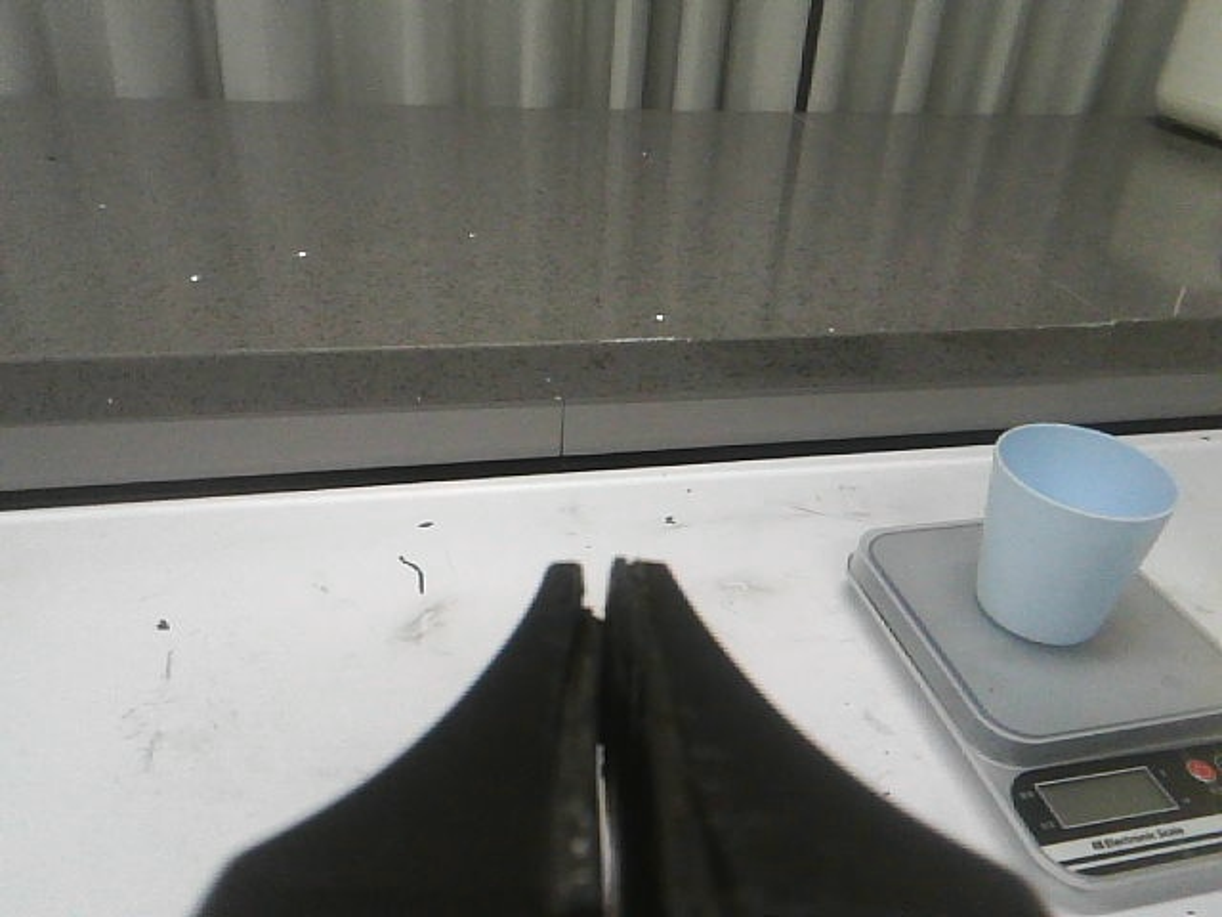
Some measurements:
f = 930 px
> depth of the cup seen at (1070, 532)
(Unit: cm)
39.3 centimetres or so.
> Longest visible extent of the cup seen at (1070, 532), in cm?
10.1 centimetres end to end.
